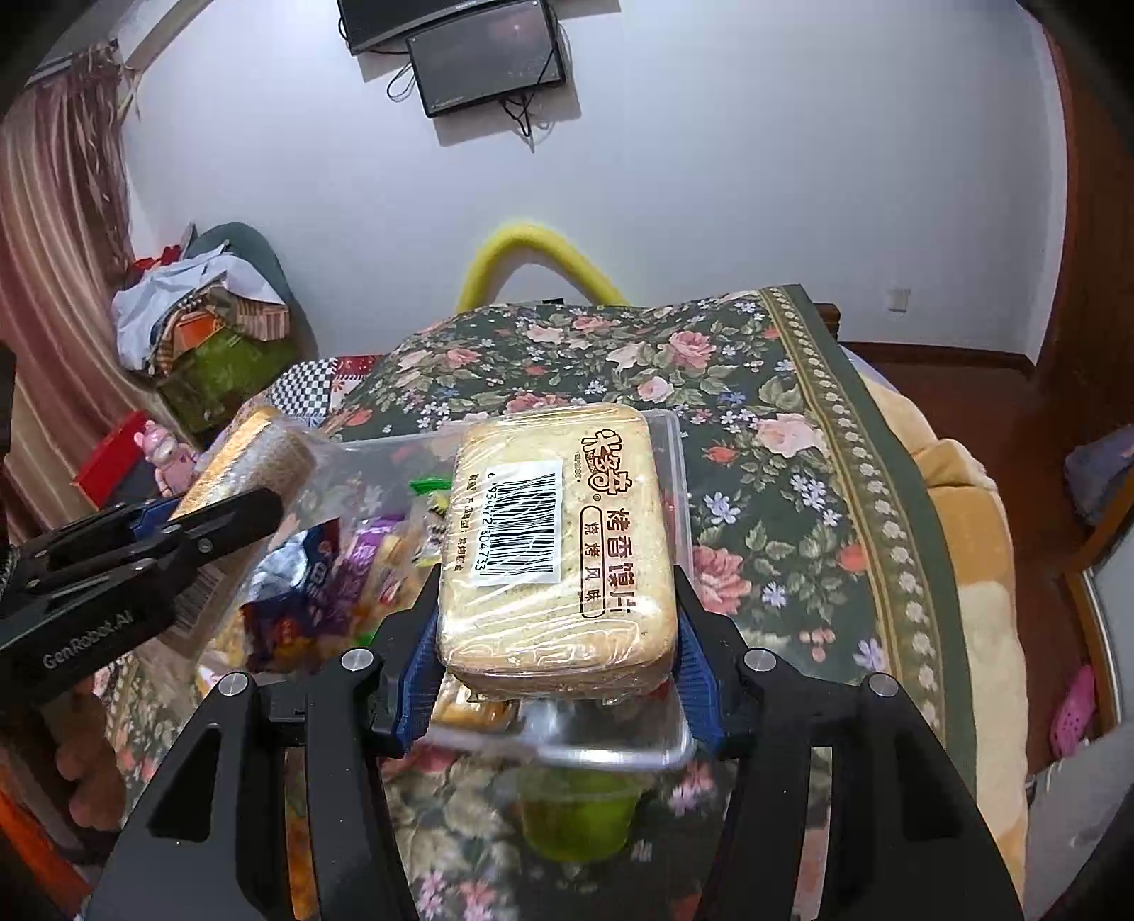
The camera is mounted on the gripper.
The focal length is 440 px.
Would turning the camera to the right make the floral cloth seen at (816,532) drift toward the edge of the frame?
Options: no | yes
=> no
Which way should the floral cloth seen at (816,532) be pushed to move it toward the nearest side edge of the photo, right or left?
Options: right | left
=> right
